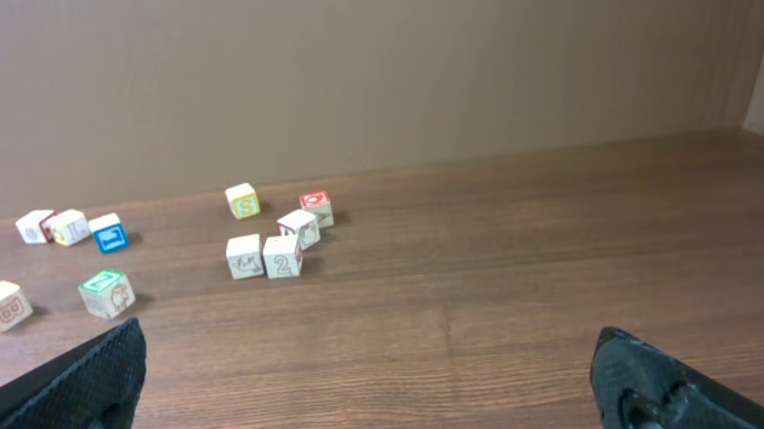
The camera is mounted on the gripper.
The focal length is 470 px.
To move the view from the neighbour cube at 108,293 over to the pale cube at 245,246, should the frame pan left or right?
right
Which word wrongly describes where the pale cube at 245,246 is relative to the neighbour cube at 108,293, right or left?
left
